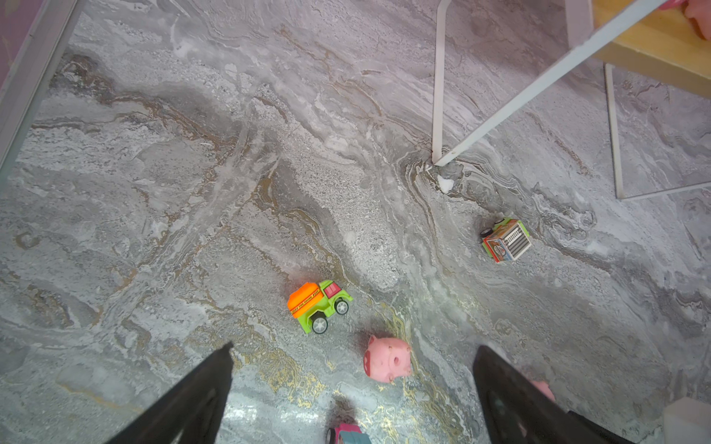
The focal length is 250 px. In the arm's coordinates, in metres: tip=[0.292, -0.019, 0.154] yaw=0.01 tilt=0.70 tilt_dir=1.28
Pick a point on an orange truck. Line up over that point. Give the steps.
Orange truck: pixel (317, 301)
Where the gripper would land: (319, 311)
Offset right in the image ≈ -0.002 m
Offset up in the image ≈ 0.008 m
Image right, in the arm's axes = (cos(yaw), sin(yaw)) = (cos(0.01), sin(0.01)) = (1.000, 0.010)
Image up, in the arm's axes = (-sin(yaw), cos(yaw)) = (-0.010, 1.000)
Move = offset right × image right + offset up × image up = -0.002 × (1.000, 0.010) + 0.008 × (-0.010, 1.000) = (-0.002, 0.008) m
New position = tip + move = (0.292, -0.019) + (-0.002, 0.008) = (0.290, -0.011) m
Length of the move = √((-0.002)² + 0.008²) = 0.008 m
Lined up before moving (within 0.02 m)? 0.008 < 0.02, so yes
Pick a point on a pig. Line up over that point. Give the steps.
Pig: pixel (386, 359)
Where the gripper would land: (319, 311)
Offset right in the image ≈ 0.057 m
Offset up in the image ≈ -0.038 m
Image right, in the arm's axes = (cos(yaw), sin(yaw)) = (cos(0.01), sin(0.01)) = (1.000, 0.010)
Image up, in the arm's axes = (-sin(yaw), cos(yaw)) = (-0.010, 1.000)
Move = offset right × image right + offset up × image up = 0.057 × (1.000, 0.010) + (-0.038) × (-0.010, 1.000) = (0.057, -0.037) m
New position = tip + move = (0.292, -0.019) + (0.057, -0.037) = (0.349, -0.056) m
Length of the move = √(0.057² + (-0.037)²) = 0.068 m
Lined up before moving (within 0.02 m)? 0.068 ≥ 0.02, so no
